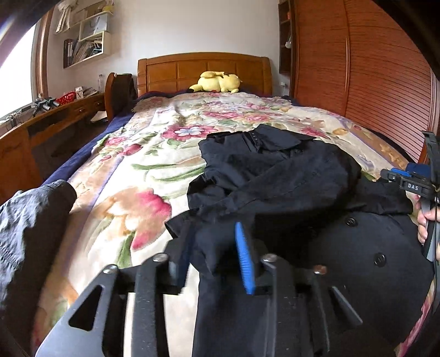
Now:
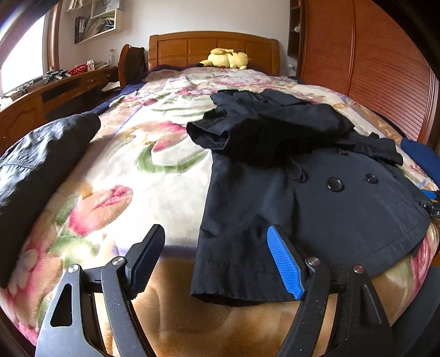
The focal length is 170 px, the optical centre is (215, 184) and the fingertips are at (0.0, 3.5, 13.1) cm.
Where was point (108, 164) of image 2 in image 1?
[87, 262]
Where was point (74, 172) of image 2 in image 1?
[57, 262]
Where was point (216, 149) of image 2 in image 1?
[201, 271]
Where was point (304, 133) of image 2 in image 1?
[311, 210]
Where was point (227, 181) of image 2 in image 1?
[216, 314]
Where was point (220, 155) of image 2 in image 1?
[207, 275]
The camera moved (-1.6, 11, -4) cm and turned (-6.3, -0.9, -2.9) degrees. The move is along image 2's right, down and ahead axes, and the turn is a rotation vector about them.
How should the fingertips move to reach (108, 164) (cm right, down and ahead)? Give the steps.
Same point in image 1: (87, 262)
Lens distortion: too large to triangulate
Depth: about 21.9 cm
Right of the camera: about -16.2 cm
Down from the camera: about -3.1 cm
From the fingertips = (right, down, depth) - fingertips = (-16.2, -3.1, 21.9) - (0.0, 3.5, 13.1) = (-16.2, -6.6, 8.8) cm
Would closing now pinch that exact spot? no
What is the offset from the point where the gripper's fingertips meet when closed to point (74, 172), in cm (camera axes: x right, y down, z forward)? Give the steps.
Same point in image 1: (57, 262)
Lens distortion: too large to triangulate
Depth: about 20.5 cm
Right of the camera: about -22.9 cm
Down from the camera: about -2.0 cm
From the fingertips = (right, down, depth) - fingertips = (-22.9, -2.0, 20.5) - (0.0, 3.5, 13.1) = (-22.9, -5.5, 7.4) cm
Would closing now pinch that exact spot? no
